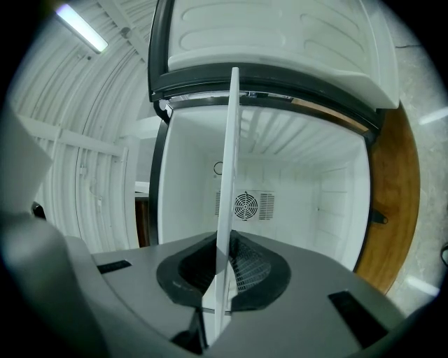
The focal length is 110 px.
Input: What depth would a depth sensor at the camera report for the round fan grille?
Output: Somewhere near 0.336 m.
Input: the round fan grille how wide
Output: I'd put it at 0.085 m.
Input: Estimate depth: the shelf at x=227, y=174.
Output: About 0.093 m.
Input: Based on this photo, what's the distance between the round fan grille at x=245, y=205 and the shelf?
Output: Around 0.267 m, point to point.
